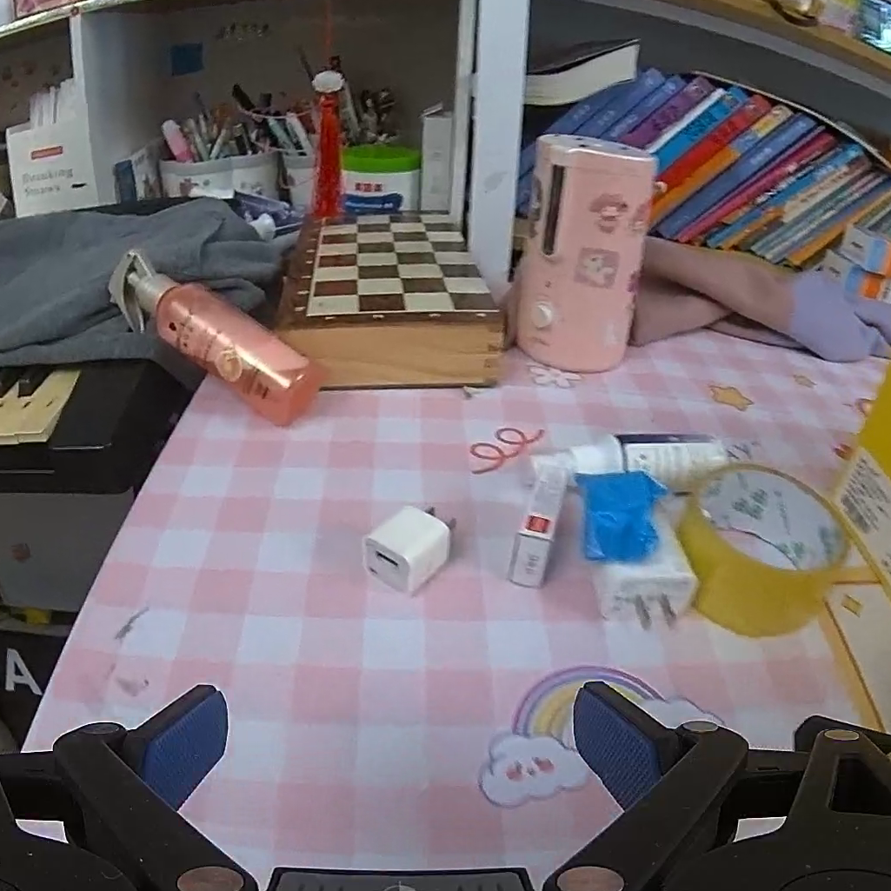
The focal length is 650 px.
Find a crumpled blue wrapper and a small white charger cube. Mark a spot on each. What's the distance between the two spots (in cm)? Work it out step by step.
Crumpled blue wrapper: at (616, 515), depth ≈ 26.1 cm
Small white charger cube: at (408, 548), depth ≈ 27.6 cm
Difference in the image plane ≈ 8.8 cm
Depth difference = 27.6 - 26.1 = 1.5 cm
Distance = √(difference in the image plane² + depth difference²) = √(8.8² + 1.5²) = 8.9 cm
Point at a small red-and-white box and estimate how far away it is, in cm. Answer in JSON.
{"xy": [538, 530], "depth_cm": 27.7}
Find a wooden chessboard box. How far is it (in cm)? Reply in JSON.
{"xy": [397, 298], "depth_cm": 41.4}
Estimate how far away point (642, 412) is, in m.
0.411
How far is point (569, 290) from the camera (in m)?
0.407
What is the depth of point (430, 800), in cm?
21.7
